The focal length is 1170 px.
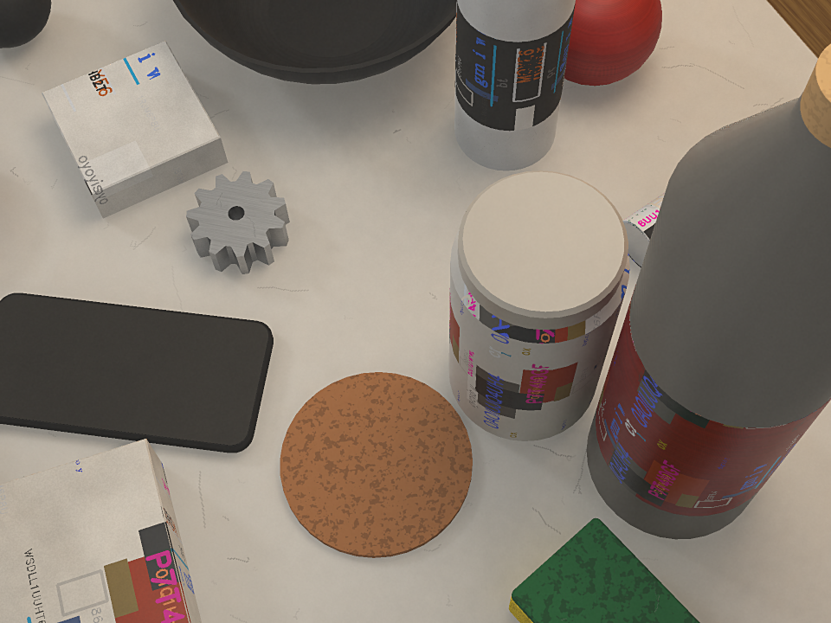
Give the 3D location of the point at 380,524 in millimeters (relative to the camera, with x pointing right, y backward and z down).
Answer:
(-18, -584, 107)

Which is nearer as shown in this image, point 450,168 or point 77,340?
point 77,340

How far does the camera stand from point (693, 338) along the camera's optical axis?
0.40m

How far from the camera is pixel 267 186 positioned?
2.152 feet

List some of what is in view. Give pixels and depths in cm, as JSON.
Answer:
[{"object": "jar", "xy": [534, 302], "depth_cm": 48.1}, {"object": "gear", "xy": [238, 222], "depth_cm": 64.6}]

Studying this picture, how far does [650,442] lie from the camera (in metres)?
0.49

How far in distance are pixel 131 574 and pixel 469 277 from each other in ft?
0.69

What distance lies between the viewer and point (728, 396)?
16.65 inches

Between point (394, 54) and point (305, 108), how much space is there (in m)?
0.08

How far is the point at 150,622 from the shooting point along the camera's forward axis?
53.0cm

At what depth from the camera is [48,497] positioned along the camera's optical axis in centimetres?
55.8

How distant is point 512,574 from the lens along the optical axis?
0.58 m

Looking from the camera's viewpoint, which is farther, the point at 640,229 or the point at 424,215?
the point at 424,215

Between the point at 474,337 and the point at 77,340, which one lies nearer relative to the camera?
the point at 474,337

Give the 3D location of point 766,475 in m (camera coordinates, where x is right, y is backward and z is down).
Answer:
(0.155, -0.516, 0.072)

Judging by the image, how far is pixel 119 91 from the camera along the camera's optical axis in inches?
26.74

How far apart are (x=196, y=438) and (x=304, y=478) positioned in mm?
60

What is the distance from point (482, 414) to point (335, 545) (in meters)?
0.10
